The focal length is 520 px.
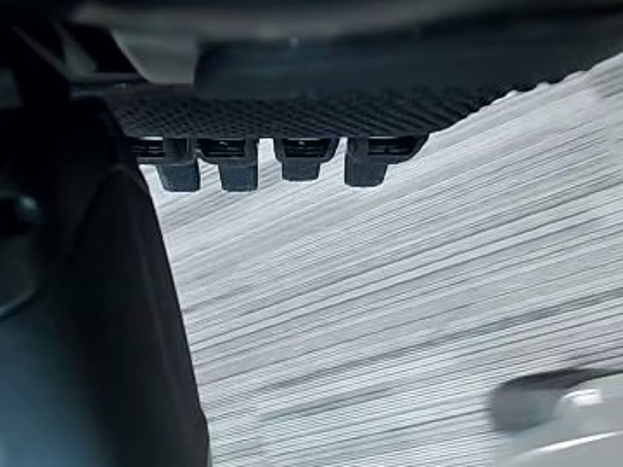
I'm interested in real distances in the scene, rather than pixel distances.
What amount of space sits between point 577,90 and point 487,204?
0.137m

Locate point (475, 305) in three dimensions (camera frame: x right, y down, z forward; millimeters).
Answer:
(171, 76, 554)

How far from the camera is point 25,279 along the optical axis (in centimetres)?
4.3

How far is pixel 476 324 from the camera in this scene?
55.0 centimetres

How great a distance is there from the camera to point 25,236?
0.043 metres

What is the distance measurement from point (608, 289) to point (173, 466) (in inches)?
21.54

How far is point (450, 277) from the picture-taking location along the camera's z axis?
567 millimetres

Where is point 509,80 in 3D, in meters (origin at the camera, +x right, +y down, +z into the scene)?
(0.023, -0.018, 0.065)

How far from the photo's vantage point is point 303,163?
126 millimetres

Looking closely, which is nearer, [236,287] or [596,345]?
[596,345]

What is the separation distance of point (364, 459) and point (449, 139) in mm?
366

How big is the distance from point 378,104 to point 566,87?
0.564m

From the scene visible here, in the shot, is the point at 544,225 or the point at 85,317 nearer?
the point at 85,317

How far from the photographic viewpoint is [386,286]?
0.589 meters

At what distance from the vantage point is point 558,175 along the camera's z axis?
1.799ft

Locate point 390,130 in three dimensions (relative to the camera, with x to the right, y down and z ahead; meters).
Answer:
(0.012, -0.015, 0.082)

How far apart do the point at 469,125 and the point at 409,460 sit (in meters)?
0.368

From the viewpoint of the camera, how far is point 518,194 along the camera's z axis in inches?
21.98

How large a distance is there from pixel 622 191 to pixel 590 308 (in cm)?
11.6

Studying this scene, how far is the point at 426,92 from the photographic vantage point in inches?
2.64

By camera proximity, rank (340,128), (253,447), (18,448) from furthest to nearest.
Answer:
(253,447)
(340,128)
(18,448)

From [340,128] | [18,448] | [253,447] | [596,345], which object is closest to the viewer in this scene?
[18,448]

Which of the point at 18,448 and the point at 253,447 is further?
the point at 253,447
